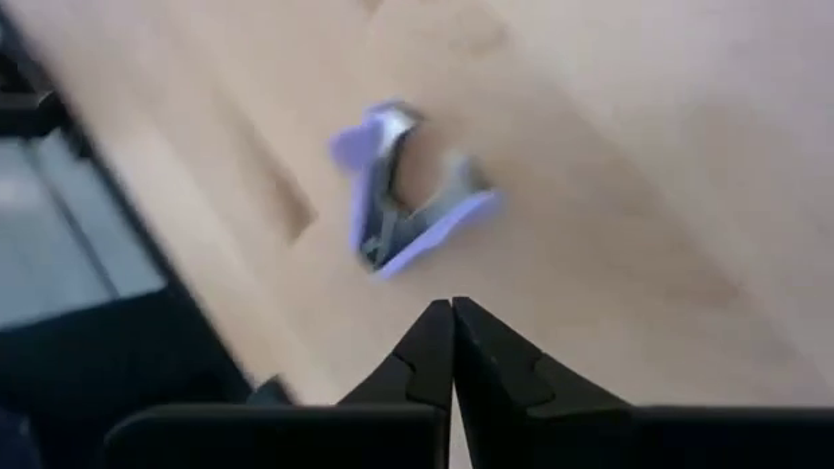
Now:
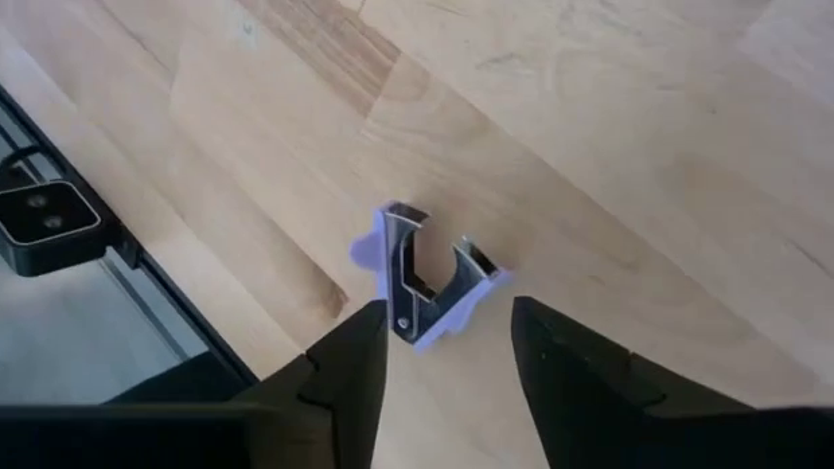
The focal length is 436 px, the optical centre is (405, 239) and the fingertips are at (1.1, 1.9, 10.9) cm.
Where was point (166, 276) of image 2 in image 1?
[113, 174]
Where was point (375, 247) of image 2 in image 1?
[360, 147]
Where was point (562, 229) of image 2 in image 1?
[563, 159]
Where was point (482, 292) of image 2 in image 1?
[463, 213]
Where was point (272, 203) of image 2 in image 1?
[250, 101]
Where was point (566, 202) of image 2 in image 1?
[574, 130]
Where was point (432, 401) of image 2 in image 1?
[381, 334]
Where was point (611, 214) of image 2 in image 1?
[618, 149]
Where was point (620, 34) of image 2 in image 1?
out of view
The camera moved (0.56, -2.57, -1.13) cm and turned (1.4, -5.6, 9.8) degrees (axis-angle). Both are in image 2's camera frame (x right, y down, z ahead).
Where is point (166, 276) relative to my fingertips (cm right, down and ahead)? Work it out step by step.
Match in image 1: (113, 174)
Lens distortion: small
With the camera's turn undone = (113, 174) rotated by (-1.4, 5.6, -9.8) degrees = (166, 232)
Parallax in y = 232 - 276 = -44 px
Pixels from centre = 232 - 239 = -7 px
Depth = (focal length * move down - pixels from centre * move ahead) / parallax = (436 * (-2.57) - (-7) * (-1.13)) / (-44) = (-1120.52 - 7.91) / (-44) = -1128.43 / (-44) = 25.6 cm
Right of the camera = (x - centre x) * depth / focal length = (166 - 405) * 25.6 / 436 = -14.0 cm
Down from the camera = (y - centre y) * depth / focal length = (276 - 239) * 25.6 / 436 = 2.2 cm
From the fingertips = (right, down, depth) - fingertips = (-14.0, 2.2, 25.6) - (1.1, 1.9, 10.9) = (-15.1, 0.3, 14.7) cm
Would the fingertips close on that exact spot? no
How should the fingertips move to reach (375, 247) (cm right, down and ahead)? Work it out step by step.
Match in image 1: (360, 147)
Lens distortion: small
With the camera's turn undone = (360, 147) rotated by (-1.4, 5.6, -9.8) degrees = (389, 164)
Parallax in y = 164 - 247 = -83 px
Pixels from centre = 164 - 239 = -75 px
Depth = (focal length * move down - pixels from centre * move ahead) / parallax = (436 * (-2.57) - (-75) * (-1.13)) / (-83) = (-1120.52 - 84.75) / (-83) = -1205.27 / (-83) = 14.5 cm
Right of the camera = (x - centre x) * depth / focal length = (375 - 405) * 14.5 / 436 = -1.0 cm
Down from the camera = (y - centre y) * depth / focal length = (247 - 239) * 14.5 / 436 = 0.3 cm
From the fingertips = (right, down, depth) - fingertips = (-1.0, 0.3, 14.5) - (1.1, 1.9, 10.9) = (-2.1, -1.6, 3.6) cm
Would the fingertips close on that exact spot? no
